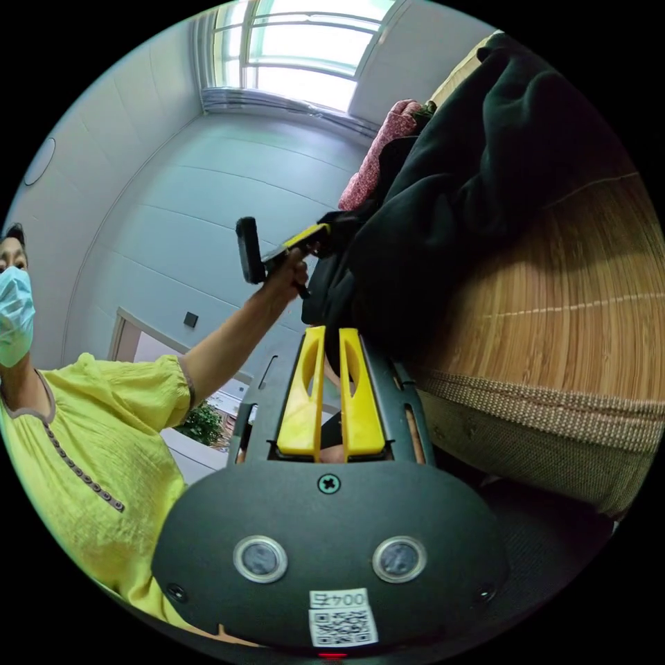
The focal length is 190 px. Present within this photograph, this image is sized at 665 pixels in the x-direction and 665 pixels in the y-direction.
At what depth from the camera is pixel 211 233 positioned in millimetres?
1283

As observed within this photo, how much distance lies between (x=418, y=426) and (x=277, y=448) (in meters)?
0.053

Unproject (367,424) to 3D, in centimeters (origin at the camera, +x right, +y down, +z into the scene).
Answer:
(1.2, 3.2, 6.7)

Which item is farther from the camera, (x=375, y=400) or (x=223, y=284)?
(x=223, y=284)

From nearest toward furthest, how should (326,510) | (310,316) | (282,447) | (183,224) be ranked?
(326,510) → (282,447) → (310,316) → (183,224)

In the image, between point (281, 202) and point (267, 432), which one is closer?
point (267, 432)

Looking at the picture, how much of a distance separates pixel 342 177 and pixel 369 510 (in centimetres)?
221.8

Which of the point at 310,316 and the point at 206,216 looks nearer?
the point at 310,316

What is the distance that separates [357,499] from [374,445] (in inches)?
0.85

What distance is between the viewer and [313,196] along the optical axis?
1468mm

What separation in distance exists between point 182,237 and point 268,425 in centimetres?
195.1

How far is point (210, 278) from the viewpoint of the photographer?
129.3 centimetres

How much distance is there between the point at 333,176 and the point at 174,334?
6.651 feet

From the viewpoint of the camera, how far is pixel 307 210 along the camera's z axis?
57.33 inches

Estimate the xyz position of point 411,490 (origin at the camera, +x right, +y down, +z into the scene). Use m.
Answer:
(0.022, 0.042, 0.041)

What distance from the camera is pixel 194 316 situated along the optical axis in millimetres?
1272

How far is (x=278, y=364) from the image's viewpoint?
90mm

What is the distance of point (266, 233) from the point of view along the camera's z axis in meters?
1.381

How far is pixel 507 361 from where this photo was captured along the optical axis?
0.075m

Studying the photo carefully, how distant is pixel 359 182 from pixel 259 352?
47.94 inches

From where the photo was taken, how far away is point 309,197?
1461 mm

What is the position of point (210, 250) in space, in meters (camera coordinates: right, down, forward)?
(-1.003, -0.711, 1.286)

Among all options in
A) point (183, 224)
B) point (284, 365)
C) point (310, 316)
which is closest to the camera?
point (284, 365)
